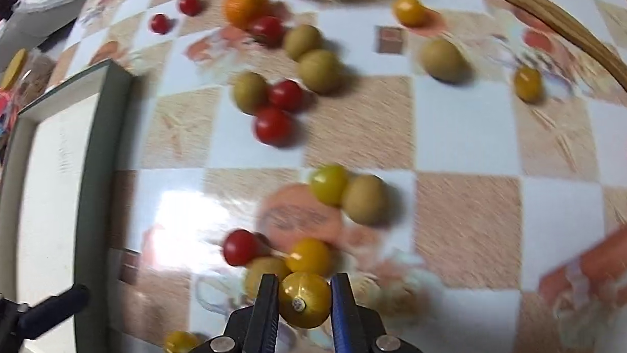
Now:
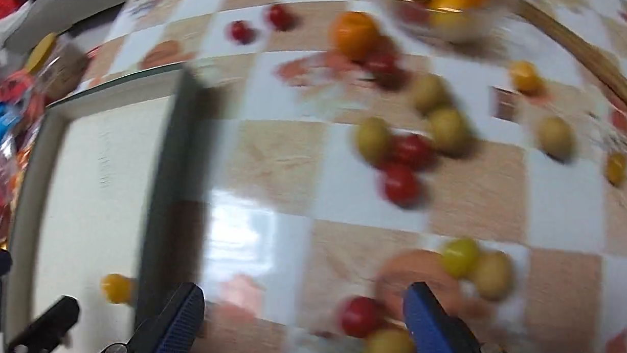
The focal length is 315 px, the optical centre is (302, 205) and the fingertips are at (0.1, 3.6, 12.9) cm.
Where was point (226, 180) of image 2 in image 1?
[145, 149]
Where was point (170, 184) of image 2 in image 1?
[102, 161]
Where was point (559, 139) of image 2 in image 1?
[442, 60]
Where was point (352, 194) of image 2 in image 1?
[239, 142]
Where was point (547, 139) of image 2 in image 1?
[429, 62]
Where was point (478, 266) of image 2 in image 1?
[348, 190]
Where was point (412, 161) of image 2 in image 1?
[284, 104]
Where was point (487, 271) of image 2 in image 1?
[357, 194]
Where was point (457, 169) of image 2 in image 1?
[334, 105]
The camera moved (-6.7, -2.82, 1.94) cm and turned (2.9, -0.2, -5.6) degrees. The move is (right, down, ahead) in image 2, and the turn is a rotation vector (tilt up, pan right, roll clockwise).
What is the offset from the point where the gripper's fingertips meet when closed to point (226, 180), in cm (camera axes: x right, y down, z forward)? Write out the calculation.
Same point in image 1: (145, 149)
Lens distortion: too large to triangulate
Depth ≈ 20.7 cm
Right of the camera = (x - centre x) · depth / focal length = (226 - 302) · 20.7 / 315 = -5.0 cm
Down from the camera = (y - centre y) · depth / focal length = (180 - 205) · 20.7 / 315 = -1.6 cm
Offset = (right, down, depth) - fingertips = (-5.0, -1.6, 20.7) - (0.1, 3.6, 12.9) = (-5.1, -5.2, 7.8) cm
Between the fingers? no
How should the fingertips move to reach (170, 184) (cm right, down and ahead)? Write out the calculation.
Same point in image 1: (102, 161)
Lens distortion: too large to triangulate
Depth ≈ 19.2 cm
Right of the camera ≈ -8.6 cm
Down from the camera ≈ -1.4 cm
Offset = (right, down, depth) - fingertips = (-8.6, -1.4, 19.2) - (0.1, 3.6, 12.9) = (-8.7, -5.0, 6.3) cm
Between the fingers? no
